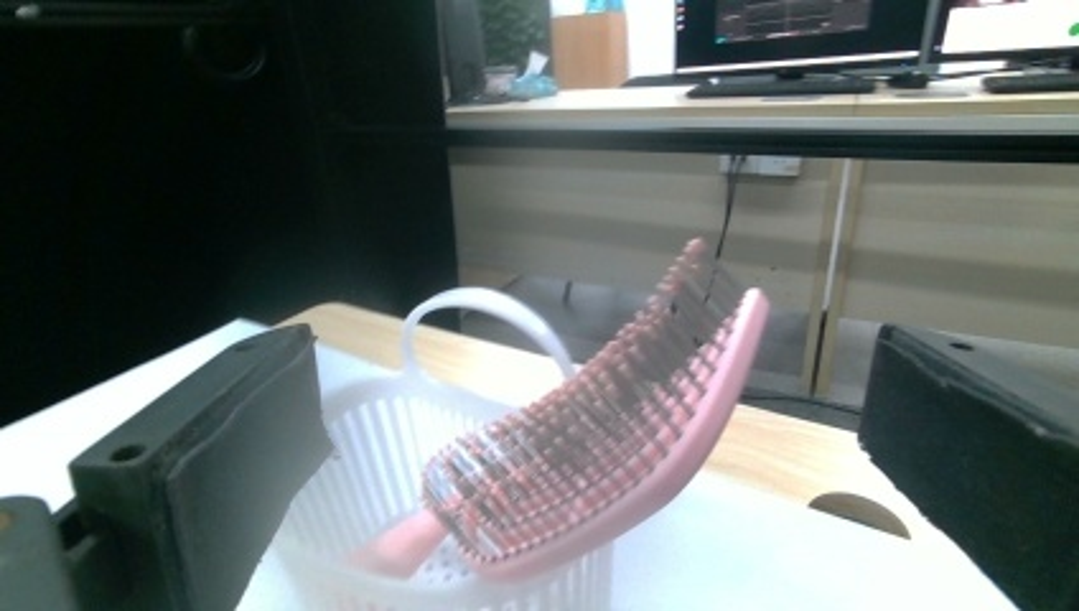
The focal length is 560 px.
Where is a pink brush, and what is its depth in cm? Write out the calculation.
Pixel: (540, 484)
Edges: (464, 552), (765, 301)
Size in the image = √((765 − 464)² + (552 − 301)²) = 392 px
Actual size ≈ 10.5 cm
Depth = focal length × actual size ÷ size in the image = 560 × 10.5 ÷ 392 = 15.0 cm
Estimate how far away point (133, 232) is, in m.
1.221
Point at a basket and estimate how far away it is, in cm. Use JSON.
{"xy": [395, 413], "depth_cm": 26.1}
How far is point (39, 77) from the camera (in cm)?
102.8
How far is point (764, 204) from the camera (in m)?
1.268
